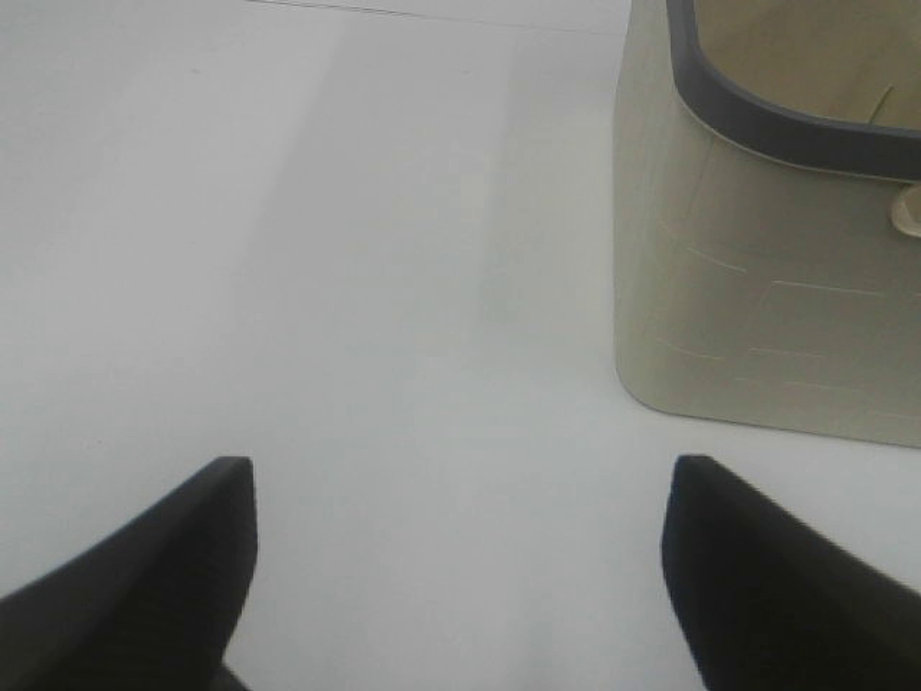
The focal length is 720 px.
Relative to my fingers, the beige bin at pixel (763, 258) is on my right.
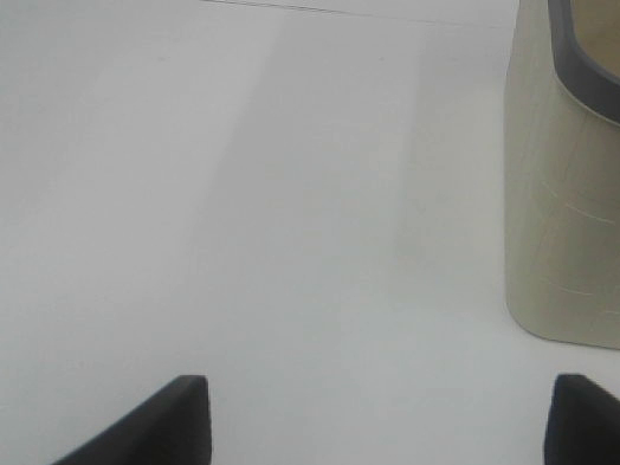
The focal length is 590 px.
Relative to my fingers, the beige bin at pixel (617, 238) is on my right.
